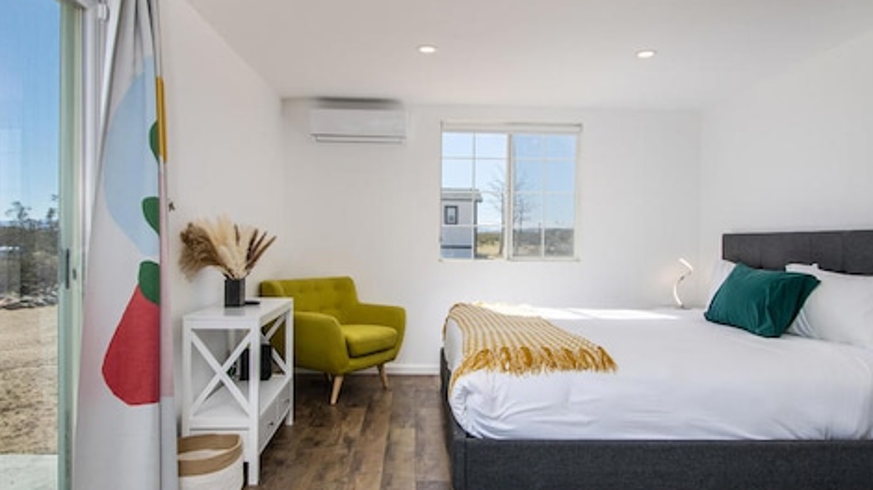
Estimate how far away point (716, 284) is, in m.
4.117
